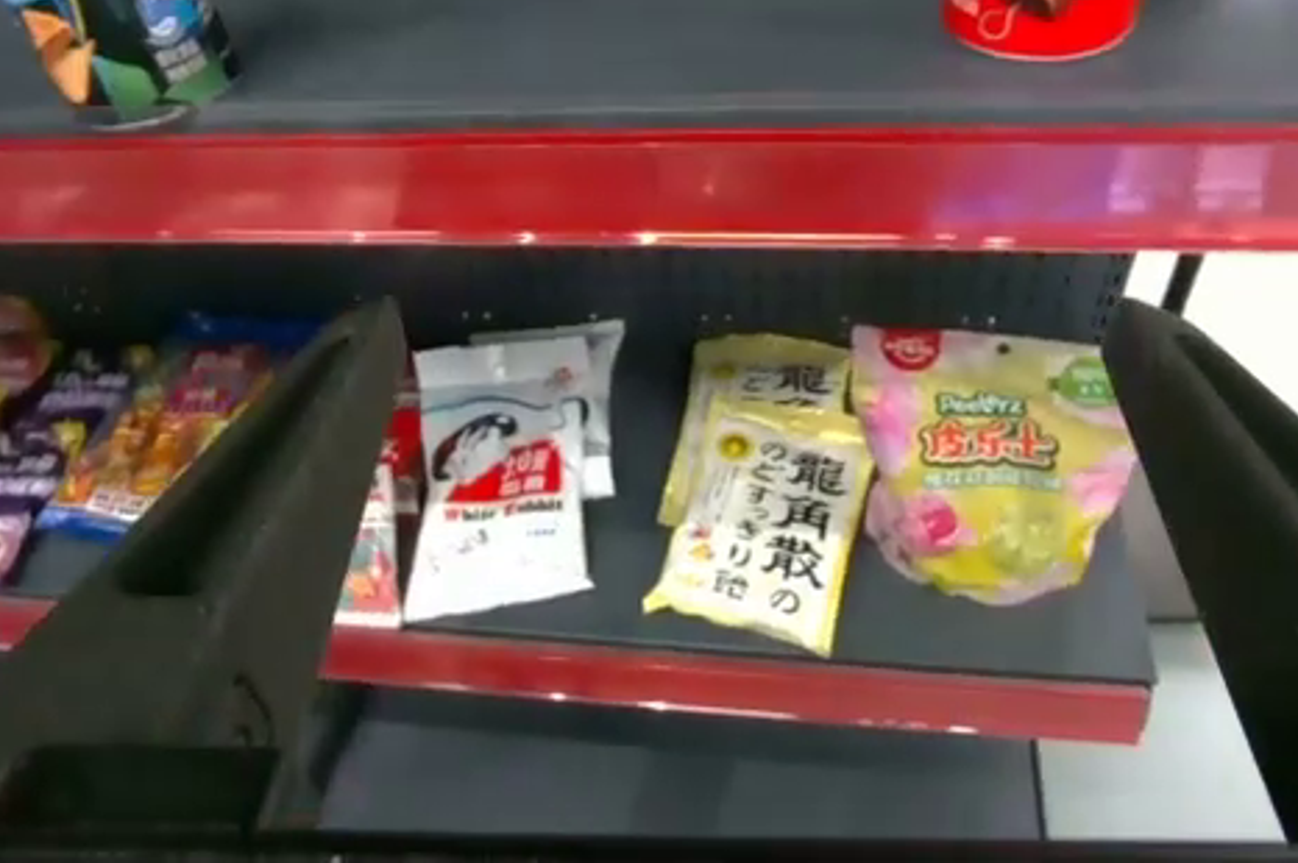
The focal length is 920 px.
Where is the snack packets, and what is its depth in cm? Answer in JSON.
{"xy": [798, 488], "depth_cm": 68.0}
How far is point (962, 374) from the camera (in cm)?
54.1
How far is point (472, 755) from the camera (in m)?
1.005
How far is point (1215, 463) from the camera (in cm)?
10.2
